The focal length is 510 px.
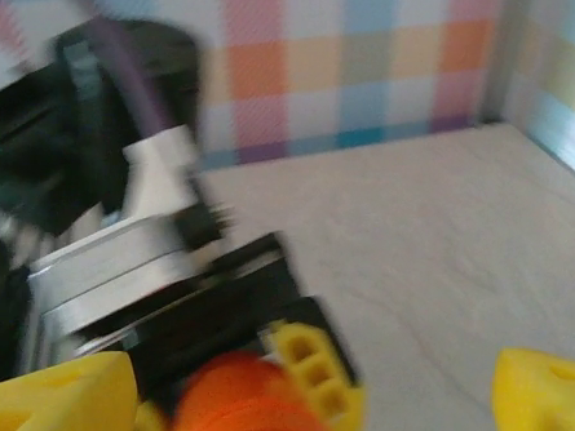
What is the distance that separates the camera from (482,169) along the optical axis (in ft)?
2.454

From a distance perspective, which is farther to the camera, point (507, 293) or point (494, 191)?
point (494, 191)

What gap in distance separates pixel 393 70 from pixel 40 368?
644mm

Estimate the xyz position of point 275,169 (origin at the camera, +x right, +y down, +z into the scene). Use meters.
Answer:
(-0.017, -0.069, 0.760)

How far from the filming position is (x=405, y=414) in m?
0.465

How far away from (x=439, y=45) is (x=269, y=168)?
34.6cm

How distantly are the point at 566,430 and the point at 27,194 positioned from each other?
0.261 meters

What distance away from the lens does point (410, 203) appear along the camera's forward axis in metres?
0.693

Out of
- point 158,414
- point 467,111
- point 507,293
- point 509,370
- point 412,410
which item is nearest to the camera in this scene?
point 509,370

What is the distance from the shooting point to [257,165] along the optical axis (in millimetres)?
770

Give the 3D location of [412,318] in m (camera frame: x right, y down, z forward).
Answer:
(0.135, 0.110, 0.546)

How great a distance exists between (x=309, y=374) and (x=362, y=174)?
22.50 inches

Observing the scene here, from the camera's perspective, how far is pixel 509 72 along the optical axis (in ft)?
2.752

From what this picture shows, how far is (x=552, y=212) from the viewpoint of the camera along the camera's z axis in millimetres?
671

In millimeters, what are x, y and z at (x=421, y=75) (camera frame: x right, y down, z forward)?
(226, -235, 832)

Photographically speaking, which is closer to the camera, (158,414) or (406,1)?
(158,414)

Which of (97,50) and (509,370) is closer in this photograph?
(509,370)

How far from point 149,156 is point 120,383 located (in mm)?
95

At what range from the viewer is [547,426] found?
0.075m

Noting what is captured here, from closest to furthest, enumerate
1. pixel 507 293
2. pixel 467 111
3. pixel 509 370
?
pixel 509 370
pixel 507 293
pixel 467 111

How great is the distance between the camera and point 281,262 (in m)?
0.216

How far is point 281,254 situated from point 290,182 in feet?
1.704

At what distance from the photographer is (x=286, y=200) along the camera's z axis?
70.4cm
